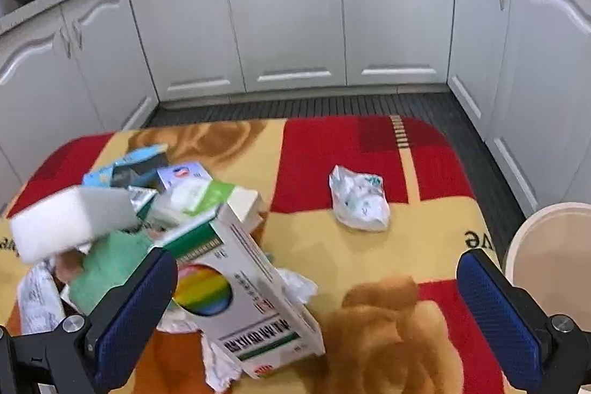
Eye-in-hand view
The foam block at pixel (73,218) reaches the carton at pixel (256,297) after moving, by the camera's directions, 3.7 in right, 1.6 in down and 0.8 in forward.
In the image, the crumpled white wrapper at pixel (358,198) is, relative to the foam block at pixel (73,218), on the right.
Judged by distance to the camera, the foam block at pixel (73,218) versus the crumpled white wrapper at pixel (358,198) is closer.
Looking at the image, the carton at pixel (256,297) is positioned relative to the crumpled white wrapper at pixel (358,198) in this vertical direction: down.
